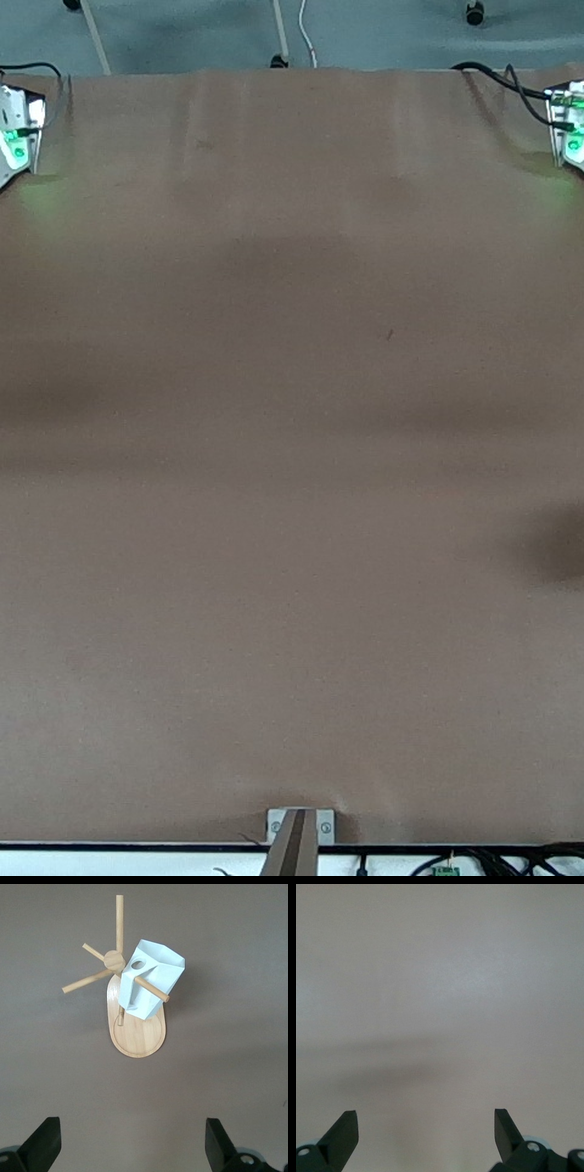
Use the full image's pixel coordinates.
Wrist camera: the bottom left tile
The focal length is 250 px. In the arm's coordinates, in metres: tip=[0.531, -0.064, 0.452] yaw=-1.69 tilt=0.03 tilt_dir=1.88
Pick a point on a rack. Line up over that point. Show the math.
Rack: pixel (141, 1037)
Where the gripper would land: (149, 1047)
Offset right in the image: about -0.018 m
Offset up in the image: about 0.024 m
Image right, in the arm's axes = (cos(yaw), sin(yaw)) = (cos(-1.69), sin(-1.69)) = (-0.119, -0.993)
Image up, in the arm's axes = (-sin(yaw), cos(yaw)) = (0.993, -0.119)
Move = offset right * image right + offset up * image up = -0.018 * (-0.119, -0.993) + 0.024 * (0.993, -0.119) = (0.026, 0.015) m
Goal = tip + move = (0.531, -0.064) + (0.026, 0.015) = (0.557, -0.049) m
Length of the move = sqrt(0.026^2 + 0.015^2) = 0.030 m
Lined up before the move (within 0.02 m)? 0.030 >= 0.02, so no
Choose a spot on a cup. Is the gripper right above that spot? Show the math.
Cup: pixel (162, 976)
Where the gripper would land: (149, 1047)
Offset right in the image: about 0.029 m
Offset up in the image: about 0.131 m
Image right, in the arm's axes = (cos(yaw), sin(yaw)) = (cos(-1.69), sin(-1.69)) = (-0.119, -0.993)
Image up, in the arm's axes = (-sin(yaw), cos(yaw)) = (0.993, -0.119)
Move = offset right * image right + offset up * image up = 0.029 * (-0.119, -0.993) + 0.131 * (0.993, -0.119) = (0.127, -0.044) m
Goal = tip + move = (0.531, -0.064) + (0.127, -0.044) = (0.658, -0.108) m
Length of the move = sqrt(0.127^2 + (-0.044)^2) = 0.134 m
Lined up (within 0.02 m)? 0.134 >= 0.02, so no
